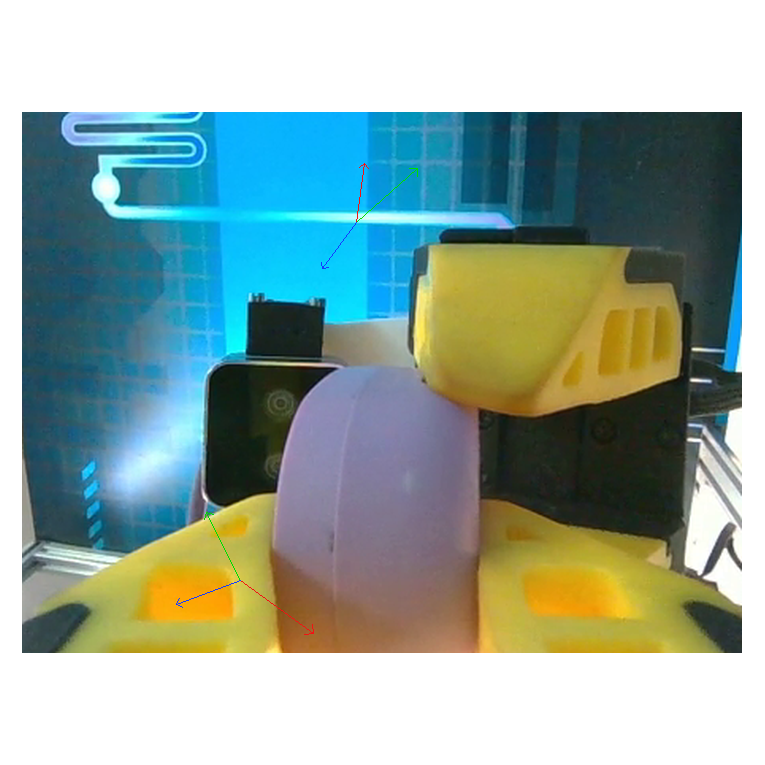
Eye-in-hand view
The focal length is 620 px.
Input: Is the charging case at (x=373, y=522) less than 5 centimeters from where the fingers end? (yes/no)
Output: Yes.
